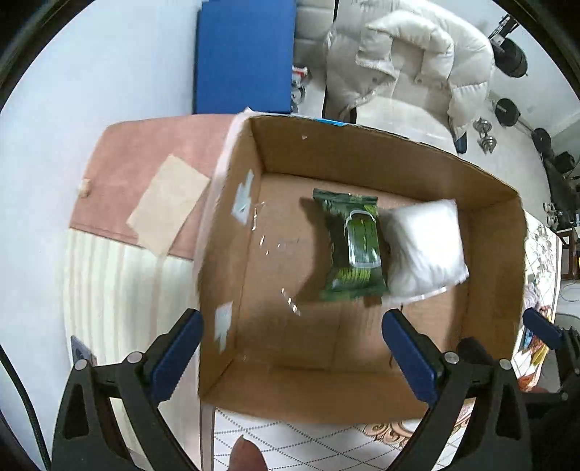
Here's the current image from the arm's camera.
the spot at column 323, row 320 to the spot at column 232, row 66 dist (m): 0.622
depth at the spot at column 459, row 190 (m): 0.190
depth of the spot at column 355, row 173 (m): 0.214
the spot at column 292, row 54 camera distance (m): 0.431
